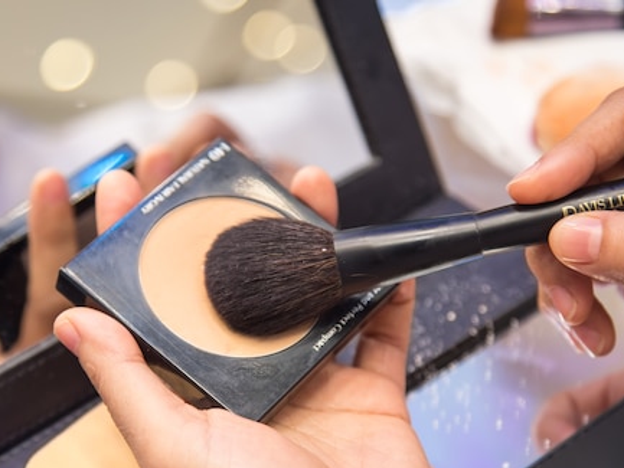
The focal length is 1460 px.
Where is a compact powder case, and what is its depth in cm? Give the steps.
Location: (179, 298)
Edges: (136, 206), (291, 390)
Size in the image = sqrt((291 - 136)^2 + (390 - 206)^2) = 241 px
Physical size ≈ 6.9 cm
Distance = focal length * physical size / size in the image = 1460 * 6.9 / 241 = 41.8 cm
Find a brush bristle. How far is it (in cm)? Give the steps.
Location: (273, 275)
Edges: (206, 285), (336, 264)
Size in the image = sqrt((336 - 206)^2 + (285 - 264)^2) = 132 px
Physical size ≈ 3.7 cm
Distance = focal length * physical size / size in the image = 1460 * 3.7 / 132 = 40.9 cm
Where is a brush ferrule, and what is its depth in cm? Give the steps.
Location: (402, 249)
Edges: (337, 265), (477, 232)
Size in the image = sqrt((477 - 337)^2 + (265 - 232)^2) = 144 px
Physical size ≈ 4.0 cm
Distance = focal length * physical size / size in the image = 1460 * 4.0 / 144 = 40.6 cm
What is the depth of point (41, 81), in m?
0.488
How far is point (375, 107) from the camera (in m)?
0.527
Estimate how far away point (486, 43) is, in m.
0.617
